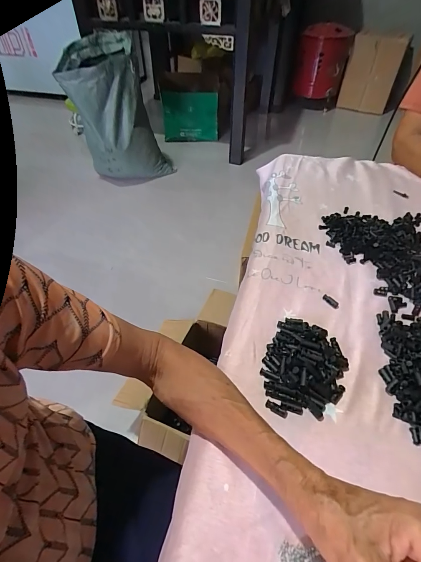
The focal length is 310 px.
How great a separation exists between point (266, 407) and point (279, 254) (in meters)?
0.265

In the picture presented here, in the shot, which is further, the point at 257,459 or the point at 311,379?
the point at 311,379

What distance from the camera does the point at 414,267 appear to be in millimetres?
514

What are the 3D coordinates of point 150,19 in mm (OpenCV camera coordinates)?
(-255, -1104, 1311)

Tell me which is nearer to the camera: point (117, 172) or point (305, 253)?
point (305, 253)

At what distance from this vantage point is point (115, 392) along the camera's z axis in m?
0.773

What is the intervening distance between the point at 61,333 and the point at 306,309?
33.2 centimetres

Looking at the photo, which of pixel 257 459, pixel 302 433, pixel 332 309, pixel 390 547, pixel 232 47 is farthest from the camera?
pixel 232 47

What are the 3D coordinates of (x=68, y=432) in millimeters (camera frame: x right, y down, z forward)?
(-185, 196, 402)

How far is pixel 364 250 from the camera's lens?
540mm

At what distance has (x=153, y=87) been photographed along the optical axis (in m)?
2.110

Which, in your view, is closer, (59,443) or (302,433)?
(302,433)

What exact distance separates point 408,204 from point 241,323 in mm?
474

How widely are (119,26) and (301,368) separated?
5.174 ft

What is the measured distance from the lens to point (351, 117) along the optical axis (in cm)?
244.6

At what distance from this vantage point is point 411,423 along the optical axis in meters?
0.350

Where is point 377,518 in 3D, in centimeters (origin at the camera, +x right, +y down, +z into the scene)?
(10.8, 15.4, 20.1)

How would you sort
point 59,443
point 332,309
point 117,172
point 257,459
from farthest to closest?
1. point 117,172
2. point 332,309
3. point 59,443
4. point 257,459

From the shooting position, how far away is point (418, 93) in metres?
0.892

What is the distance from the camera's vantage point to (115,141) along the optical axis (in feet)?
4.502

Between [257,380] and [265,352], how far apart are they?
40 mm

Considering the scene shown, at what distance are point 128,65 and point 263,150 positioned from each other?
0.949m

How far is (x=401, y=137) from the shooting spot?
802mm
